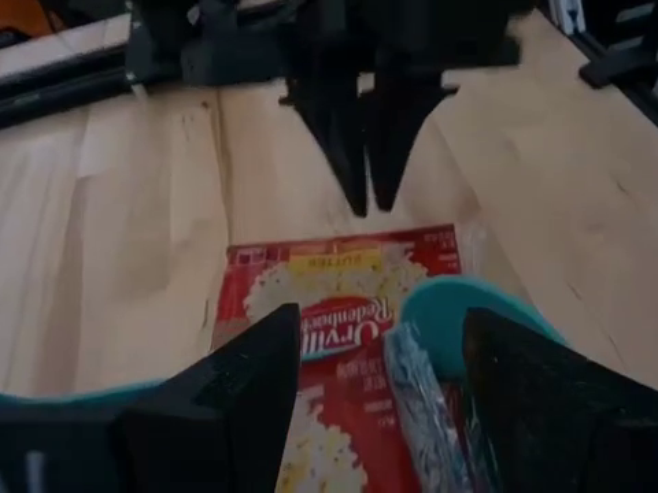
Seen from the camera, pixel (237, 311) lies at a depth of 295 millimetres.
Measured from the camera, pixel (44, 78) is 502 millimetres away.
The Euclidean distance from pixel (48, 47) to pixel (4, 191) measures 252 millimetres.
